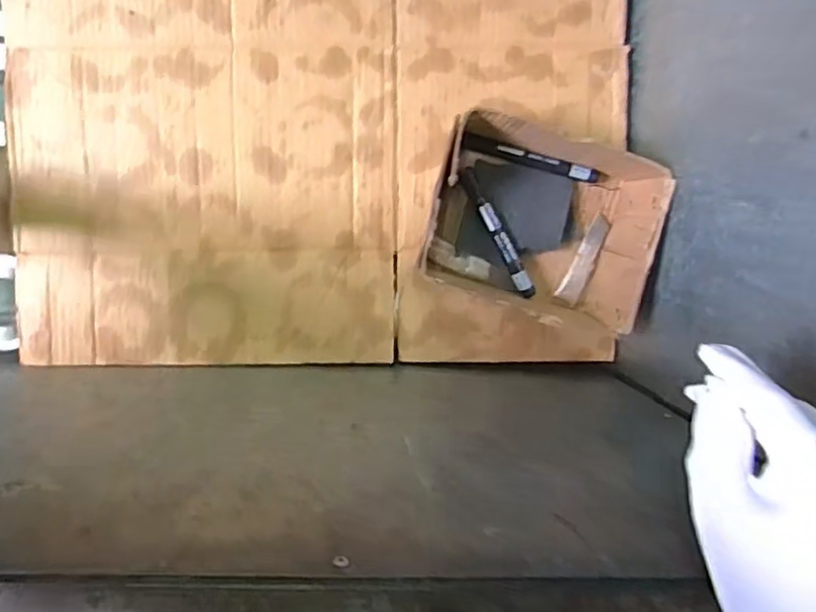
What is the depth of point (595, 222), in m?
0.543
